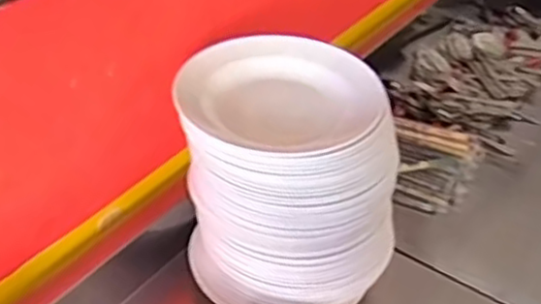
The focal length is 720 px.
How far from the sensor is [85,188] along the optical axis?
846mm

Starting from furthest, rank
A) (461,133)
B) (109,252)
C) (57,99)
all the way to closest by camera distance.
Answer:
(461,133) → (109,252) → (57,99)

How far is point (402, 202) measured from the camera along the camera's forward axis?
1.074m

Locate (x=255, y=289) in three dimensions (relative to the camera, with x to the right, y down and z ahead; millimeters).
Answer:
(-17, 153, 805)

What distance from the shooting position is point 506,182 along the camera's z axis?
3.820 ft

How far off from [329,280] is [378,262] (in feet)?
0.270

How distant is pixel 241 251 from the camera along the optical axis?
0.789m

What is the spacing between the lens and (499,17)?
1553mm

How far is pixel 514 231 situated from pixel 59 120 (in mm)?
709

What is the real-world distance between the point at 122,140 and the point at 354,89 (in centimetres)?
28.3

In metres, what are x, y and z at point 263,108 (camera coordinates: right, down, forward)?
(-0.009, -0.047, 0.787)

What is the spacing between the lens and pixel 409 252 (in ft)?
3.250

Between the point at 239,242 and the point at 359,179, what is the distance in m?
0.148

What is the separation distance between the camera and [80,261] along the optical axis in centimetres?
89.2

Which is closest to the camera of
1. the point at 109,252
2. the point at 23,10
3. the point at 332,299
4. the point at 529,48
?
the point at 23,10

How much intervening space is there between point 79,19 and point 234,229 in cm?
27.1

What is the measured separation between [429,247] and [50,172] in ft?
1.770

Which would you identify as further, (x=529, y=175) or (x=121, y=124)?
(x=529, y=175)

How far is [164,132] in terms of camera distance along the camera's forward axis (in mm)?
902

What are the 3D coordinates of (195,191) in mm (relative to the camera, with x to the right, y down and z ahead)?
(-83, 43, 793)

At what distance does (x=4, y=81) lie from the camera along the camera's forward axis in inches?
25.52

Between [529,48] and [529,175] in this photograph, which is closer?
[529,175]

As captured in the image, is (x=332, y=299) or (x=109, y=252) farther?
(x=109, y=252)
